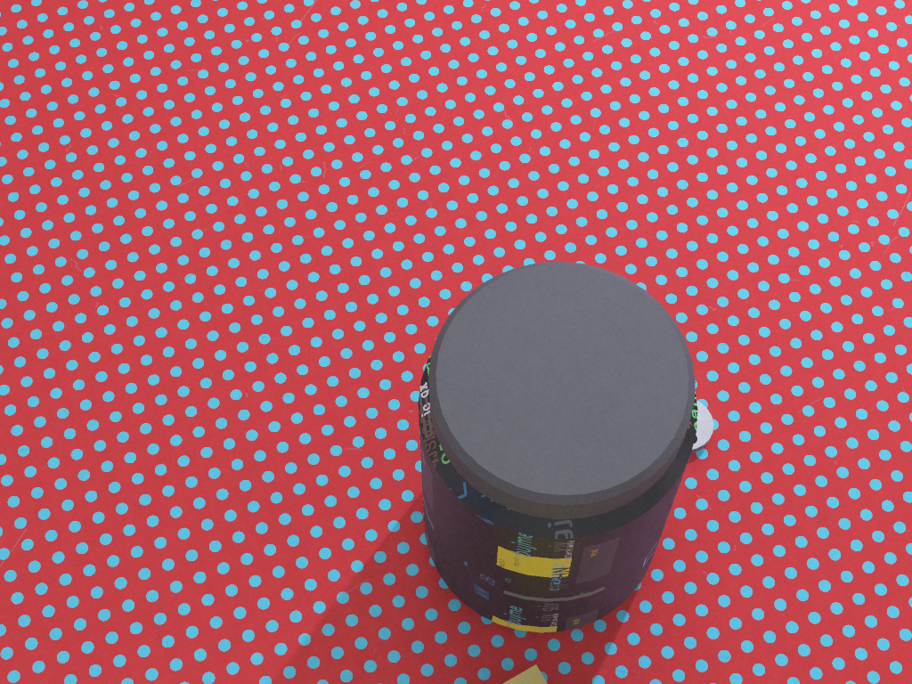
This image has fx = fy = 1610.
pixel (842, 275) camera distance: 0.576 metres
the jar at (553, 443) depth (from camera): 0.419 metres
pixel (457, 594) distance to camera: 0.516 metres
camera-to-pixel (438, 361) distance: 0.429 metres
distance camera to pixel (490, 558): 0.459 metres
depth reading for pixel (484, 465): 0.416 metres
